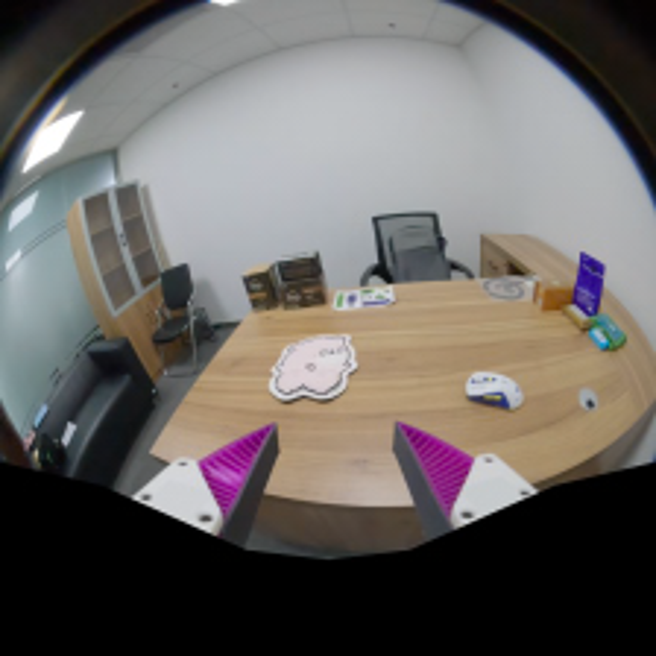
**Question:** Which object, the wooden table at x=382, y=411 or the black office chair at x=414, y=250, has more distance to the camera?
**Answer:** The black office chair.

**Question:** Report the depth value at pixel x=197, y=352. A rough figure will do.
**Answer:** ~2236 mm.

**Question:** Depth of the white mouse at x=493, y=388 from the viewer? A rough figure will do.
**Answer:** ~374 mm.

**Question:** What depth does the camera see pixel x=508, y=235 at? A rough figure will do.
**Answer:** ~1279 mm.

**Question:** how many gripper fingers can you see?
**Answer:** two

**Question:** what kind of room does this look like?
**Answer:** an office

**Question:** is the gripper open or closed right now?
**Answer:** it's open

